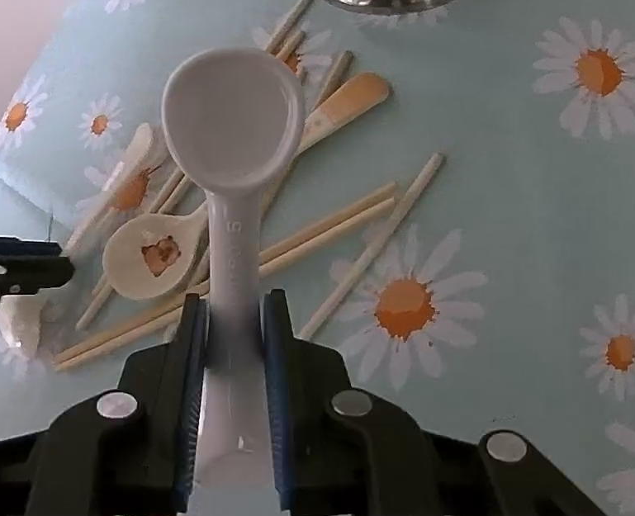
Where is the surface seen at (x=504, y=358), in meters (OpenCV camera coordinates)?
(0.073, 0.040, 0.184)

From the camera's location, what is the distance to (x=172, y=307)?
22.8cm

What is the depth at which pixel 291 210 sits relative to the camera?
0.734ft

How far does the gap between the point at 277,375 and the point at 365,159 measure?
141mm

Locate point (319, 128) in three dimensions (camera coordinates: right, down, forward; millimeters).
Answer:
(2, -57, 219)

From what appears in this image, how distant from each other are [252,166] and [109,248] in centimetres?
15.8

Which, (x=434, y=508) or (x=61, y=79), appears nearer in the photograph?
(x=434, y=508)

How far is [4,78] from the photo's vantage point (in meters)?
1.23

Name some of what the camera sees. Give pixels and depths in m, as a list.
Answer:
- white ladle spoon [230, 124]: 0.119 m

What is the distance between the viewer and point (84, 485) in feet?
0.20

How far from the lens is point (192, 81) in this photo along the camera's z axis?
0.381ft

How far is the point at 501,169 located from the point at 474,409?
95 millimetres

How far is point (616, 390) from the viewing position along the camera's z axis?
167 mm

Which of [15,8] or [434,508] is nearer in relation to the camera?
[434,508]

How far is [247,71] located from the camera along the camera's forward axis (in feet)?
0.39

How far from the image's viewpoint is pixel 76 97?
285 millimetres

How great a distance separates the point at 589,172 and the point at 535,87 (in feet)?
0.14

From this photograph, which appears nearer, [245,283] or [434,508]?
[434,508]
